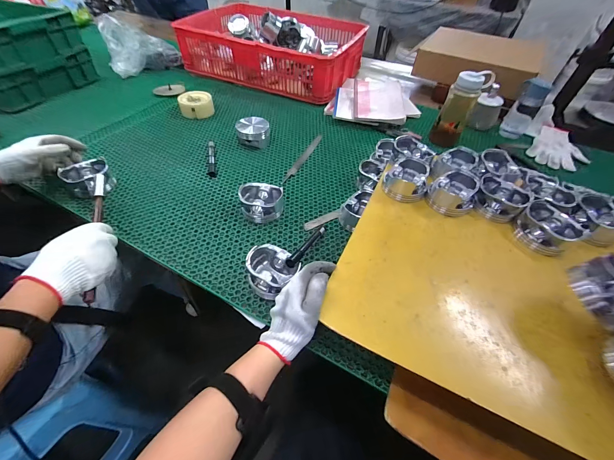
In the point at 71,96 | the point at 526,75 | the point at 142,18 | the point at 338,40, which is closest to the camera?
the point at 526,75

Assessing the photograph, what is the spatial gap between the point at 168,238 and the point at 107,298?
18.8cm

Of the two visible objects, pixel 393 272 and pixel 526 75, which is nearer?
pixel 393 272

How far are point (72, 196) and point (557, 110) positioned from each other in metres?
1.279

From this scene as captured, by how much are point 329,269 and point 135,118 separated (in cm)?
76.3

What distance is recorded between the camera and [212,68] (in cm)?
97.6

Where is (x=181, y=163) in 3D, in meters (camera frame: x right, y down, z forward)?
(-0.309, -0.163, 0.664)

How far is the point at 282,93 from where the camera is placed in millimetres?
935

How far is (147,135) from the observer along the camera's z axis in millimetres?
738

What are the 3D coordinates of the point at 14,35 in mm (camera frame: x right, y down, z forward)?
(-772, -514, 712)

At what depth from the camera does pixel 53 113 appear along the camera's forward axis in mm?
802

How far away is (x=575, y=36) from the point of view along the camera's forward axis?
1.496m

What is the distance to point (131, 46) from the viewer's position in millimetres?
932

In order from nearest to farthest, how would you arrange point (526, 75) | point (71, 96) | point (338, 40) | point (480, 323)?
point (480, 323), point (526, 75), point (71, 96), point (338, 40)

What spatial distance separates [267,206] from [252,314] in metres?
0.206

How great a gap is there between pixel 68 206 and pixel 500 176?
0.868 meters

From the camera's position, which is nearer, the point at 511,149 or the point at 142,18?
the point at 511,149

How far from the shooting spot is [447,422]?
322 mm

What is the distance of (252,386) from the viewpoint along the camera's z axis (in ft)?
1.019

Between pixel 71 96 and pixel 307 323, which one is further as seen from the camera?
pixel 71 96

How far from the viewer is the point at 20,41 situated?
72.3 cm

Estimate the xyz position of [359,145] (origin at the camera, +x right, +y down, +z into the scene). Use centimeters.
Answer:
(14.5, -23.4, 75.0)

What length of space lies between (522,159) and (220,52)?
0.984 m
